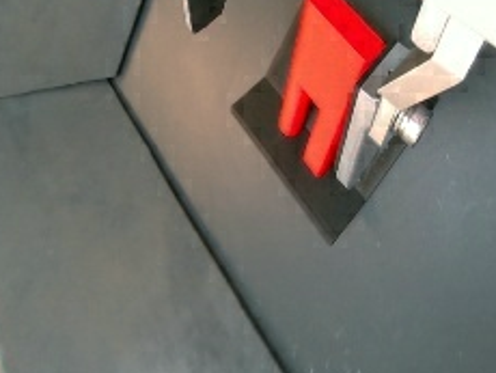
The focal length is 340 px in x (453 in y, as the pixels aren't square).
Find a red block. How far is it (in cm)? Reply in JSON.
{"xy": [335, 48], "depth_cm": 19.8}
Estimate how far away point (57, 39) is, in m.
0.400
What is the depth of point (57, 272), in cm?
34.9
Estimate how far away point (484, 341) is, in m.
0.234
